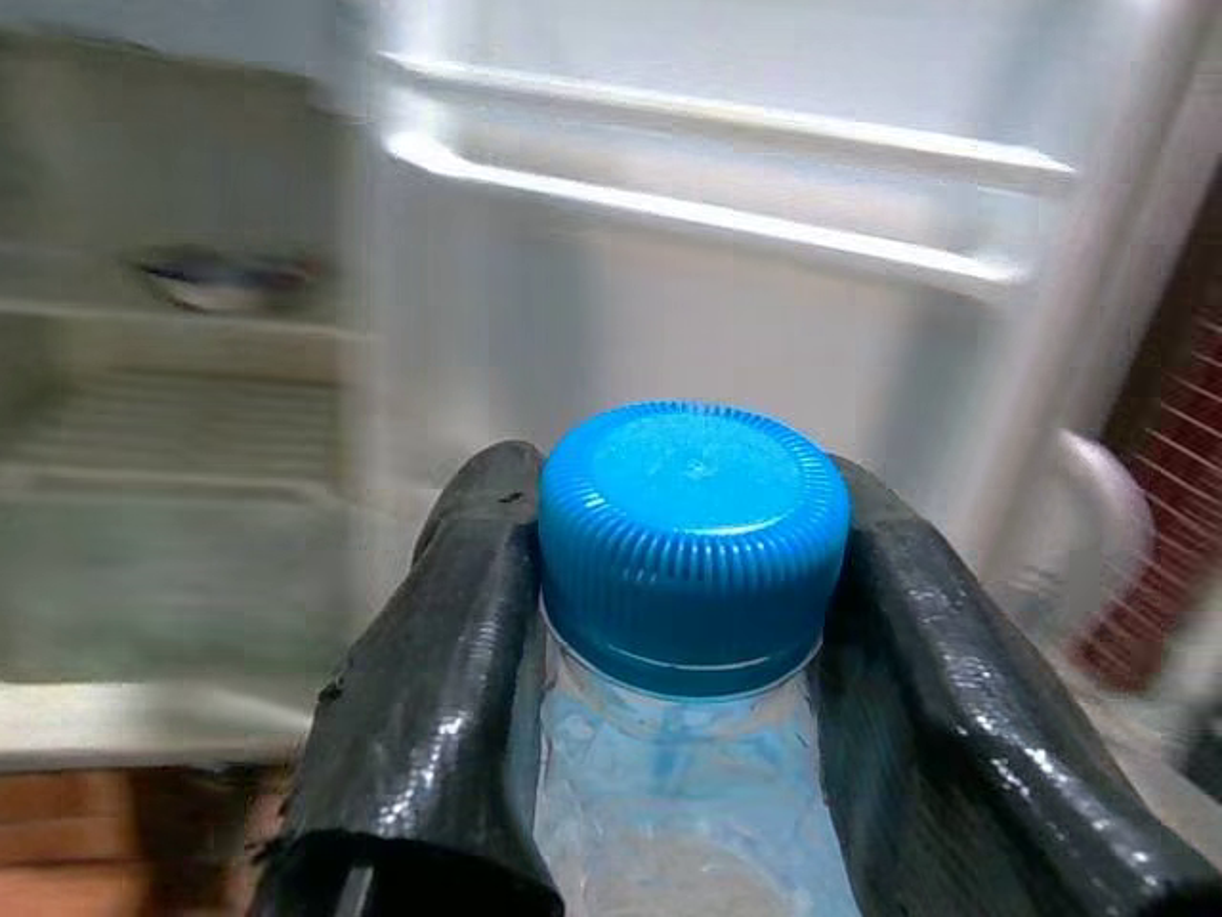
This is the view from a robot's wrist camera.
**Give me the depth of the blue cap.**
3 inches

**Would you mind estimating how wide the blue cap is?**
1 inch

